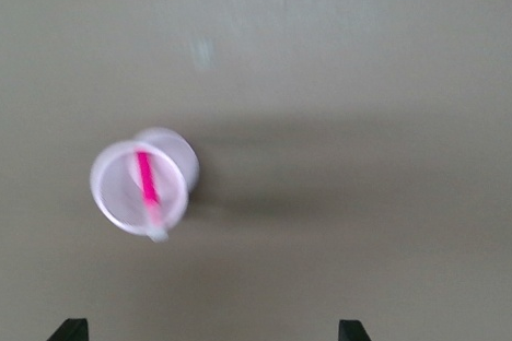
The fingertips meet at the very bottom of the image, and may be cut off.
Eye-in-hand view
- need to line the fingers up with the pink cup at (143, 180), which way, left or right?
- left
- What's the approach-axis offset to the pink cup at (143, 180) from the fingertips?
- 29.0 centimetres
